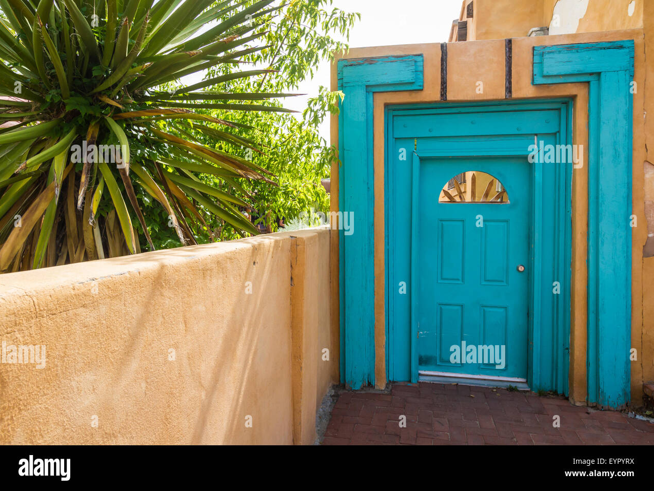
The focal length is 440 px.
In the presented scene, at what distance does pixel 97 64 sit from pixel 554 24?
5623mm

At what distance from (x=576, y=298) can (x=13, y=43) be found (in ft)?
15.0

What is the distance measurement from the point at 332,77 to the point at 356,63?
29 cm

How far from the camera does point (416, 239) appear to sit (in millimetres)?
4412

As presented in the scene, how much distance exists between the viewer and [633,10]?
3.93 metres

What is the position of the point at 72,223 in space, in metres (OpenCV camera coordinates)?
(-1.30, -0.11, 2.22)

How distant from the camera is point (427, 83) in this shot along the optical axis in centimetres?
417

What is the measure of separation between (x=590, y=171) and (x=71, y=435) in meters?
4.34

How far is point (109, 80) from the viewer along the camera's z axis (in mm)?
2271

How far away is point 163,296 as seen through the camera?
1399mm

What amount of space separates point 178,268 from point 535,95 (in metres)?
3.81

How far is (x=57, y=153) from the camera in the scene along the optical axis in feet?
6.93

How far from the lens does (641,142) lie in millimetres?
3852

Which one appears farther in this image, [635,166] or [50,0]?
[635,166]

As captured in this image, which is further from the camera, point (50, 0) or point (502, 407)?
point (502, 407)

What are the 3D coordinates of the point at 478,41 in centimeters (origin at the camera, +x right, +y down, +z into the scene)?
(142, -191, 409)

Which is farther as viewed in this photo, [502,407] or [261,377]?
[502,407]

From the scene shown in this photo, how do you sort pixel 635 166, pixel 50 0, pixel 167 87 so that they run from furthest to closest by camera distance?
1. pixel 635 166
2. pixel 167 87
3. pixel 50 0

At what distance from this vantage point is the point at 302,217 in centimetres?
409

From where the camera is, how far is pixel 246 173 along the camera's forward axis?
8.60ft

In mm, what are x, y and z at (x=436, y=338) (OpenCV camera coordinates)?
(1149, 975, 4572)

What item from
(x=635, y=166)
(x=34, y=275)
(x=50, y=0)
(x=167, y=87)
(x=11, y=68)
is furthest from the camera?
(x=635, y=166)
